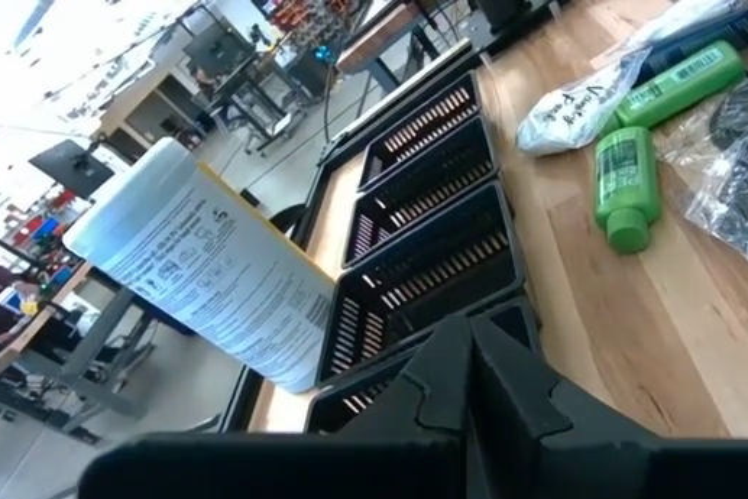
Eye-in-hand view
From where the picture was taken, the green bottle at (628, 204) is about 11 inches away.
